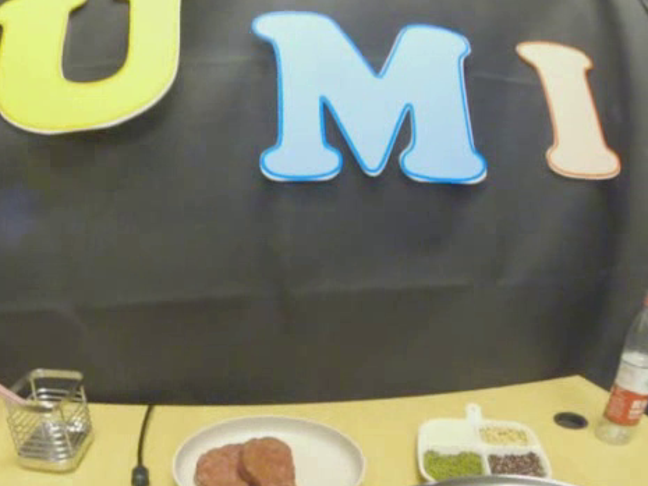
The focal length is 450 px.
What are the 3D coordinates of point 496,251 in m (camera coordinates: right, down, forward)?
(0.311, 0.008, 0.759)

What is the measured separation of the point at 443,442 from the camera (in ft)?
1.69

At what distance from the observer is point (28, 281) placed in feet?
1.92

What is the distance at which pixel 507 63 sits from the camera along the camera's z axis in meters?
0.74

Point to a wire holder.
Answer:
(52, 419)

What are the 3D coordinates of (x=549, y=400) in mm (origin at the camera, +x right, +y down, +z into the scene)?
(412, 287, 667)

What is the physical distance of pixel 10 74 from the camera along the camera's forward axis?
55.1cm

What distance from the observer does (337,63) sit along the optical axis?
67.1 cm

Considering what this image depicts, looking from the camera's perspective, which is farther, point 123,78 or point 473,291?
point 473,291

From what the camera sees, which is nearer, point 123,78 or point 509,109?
point 123,78

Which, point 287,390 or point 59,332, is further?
point 287,390

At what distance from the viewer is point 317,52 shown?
66.1 cm

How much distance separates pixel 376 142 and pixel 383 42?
208 millimetres

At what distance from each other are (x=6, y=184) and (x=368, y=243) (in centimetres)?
58.9

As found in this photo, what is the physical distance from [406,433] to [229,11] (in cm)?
77.9

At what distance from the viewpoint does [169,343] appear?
652 millimetres

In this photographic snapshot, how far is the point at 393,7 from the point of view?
2.268 ft

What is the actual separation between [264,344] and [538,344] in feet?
1.76
